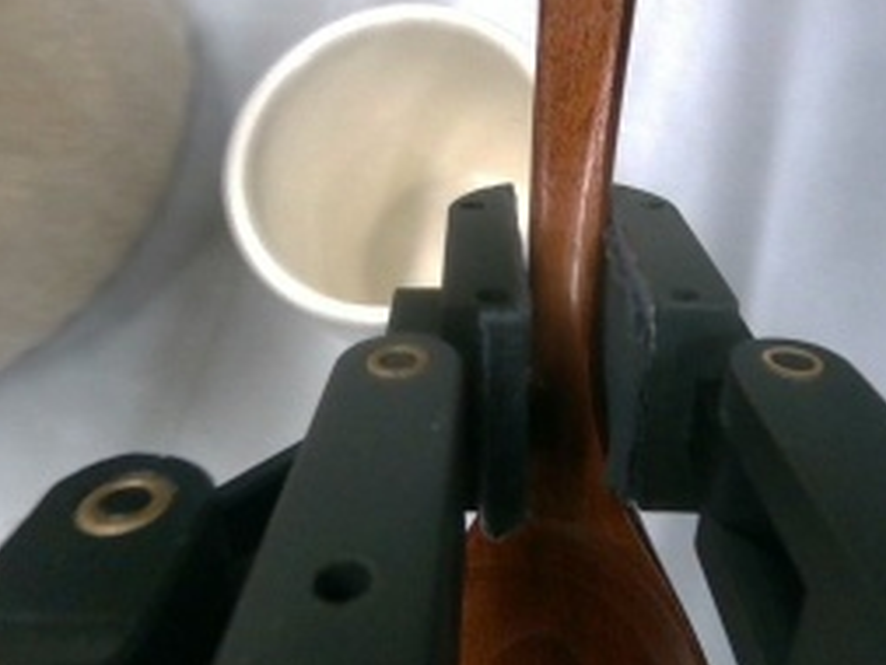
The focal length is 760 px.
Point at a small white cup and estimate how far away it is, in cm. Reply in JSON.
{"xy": [383, 120], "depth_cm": 16.9}
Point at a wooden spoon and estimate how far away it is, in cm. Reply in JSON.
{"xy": [579, 652], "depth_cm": 9.3}
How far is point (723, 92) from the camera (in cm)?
20.4
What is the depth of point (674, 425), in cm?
8.4
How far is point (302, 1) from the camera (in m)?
0.231
